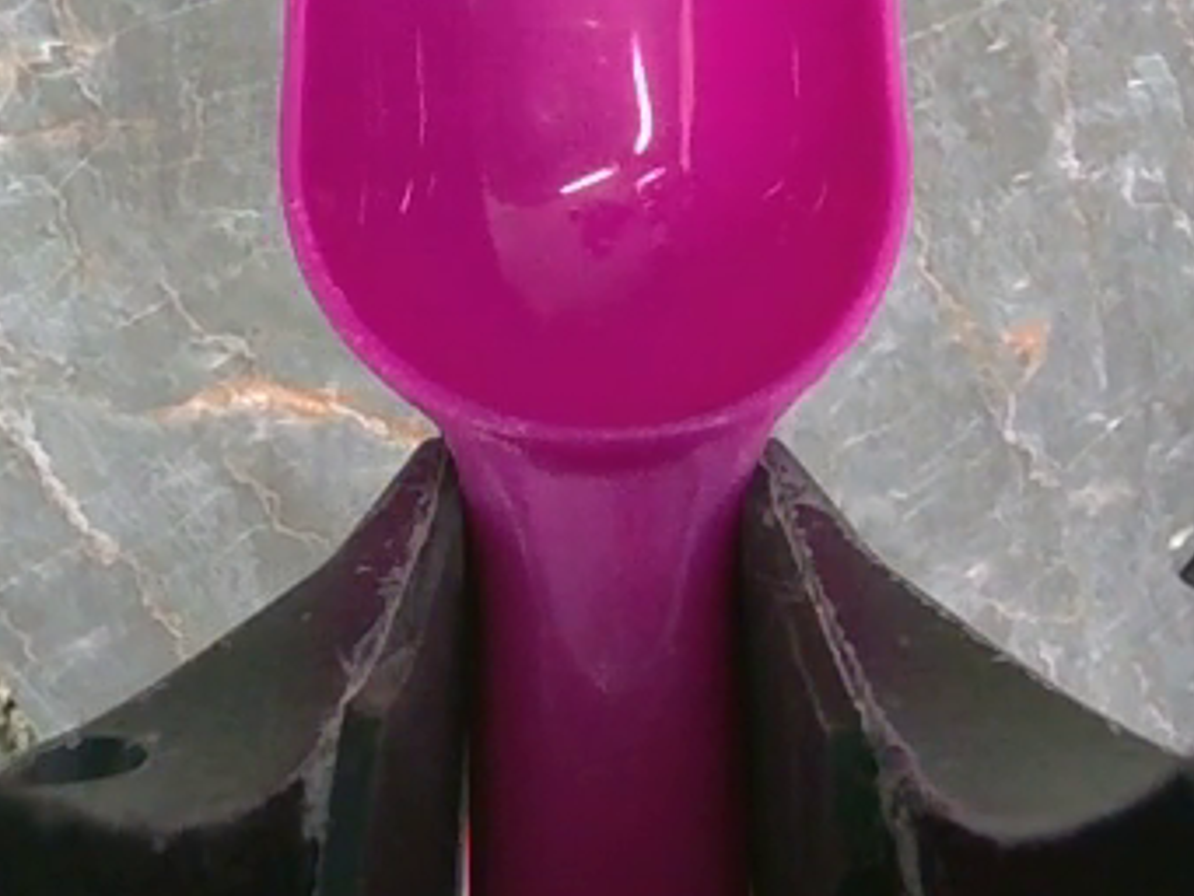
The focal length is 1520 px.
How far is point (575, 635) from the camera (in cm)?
12.3
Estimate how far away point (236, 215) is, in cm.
29.3
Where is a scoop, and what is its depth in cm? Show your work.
Pixel: (597, 152)
Opposite edges: (316, 290), (880, 290)
Apparent span = 880 - 316 = 564 px
True span ~ 5.0 cm
Depth = focal length * true span / apparent span = 1520 * 5.0 / 564 = 13.5 cm
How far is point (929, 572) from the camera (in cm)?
44.2
